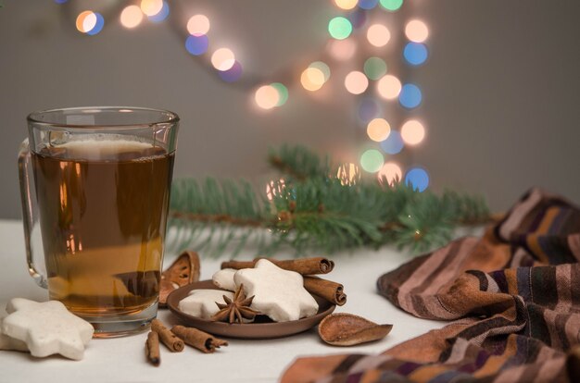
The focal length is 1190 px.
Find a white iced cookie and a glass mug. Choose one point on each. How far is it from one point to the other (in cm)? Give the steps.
White iced cookie: pixel (276, 291), depth ~ 68.6 cm
Glass mug: pixel (100, 210), depth ~ 67.6 cm
Difference in the image plane ~ 11.0 cm
Depth difference = 68.6 - 67.6 = 1.0 cm
Straight-line distance = sqrt(difference in the image plane**2 + depth difference**2) = sqrt(11.0**2 + 1.0**2) = 11.0 cm
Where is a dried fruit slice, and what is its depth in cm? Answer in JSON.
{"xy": [350, 329], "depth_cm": 69.2}
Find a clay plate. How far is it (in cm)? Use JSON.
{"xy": [245, 328], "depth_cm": 67.4}
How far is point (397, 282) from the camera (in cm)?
79.5
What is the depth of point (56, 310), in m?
0.669
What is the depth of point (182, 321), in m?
0.704
